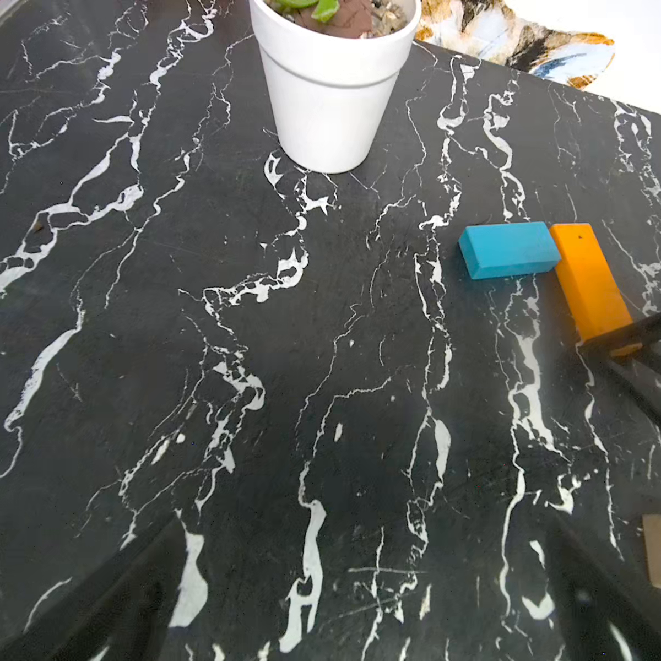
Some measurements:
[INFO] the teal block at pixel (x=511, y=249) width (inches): 1.3
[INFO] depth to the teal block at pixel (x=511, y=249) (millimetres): 236
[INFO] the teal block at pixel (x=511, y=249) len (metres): 0.064
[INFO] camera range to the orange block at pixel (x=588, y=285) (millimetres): 236
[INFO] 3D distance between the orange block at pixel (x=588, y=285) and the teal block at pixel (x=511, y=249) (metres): 0.054
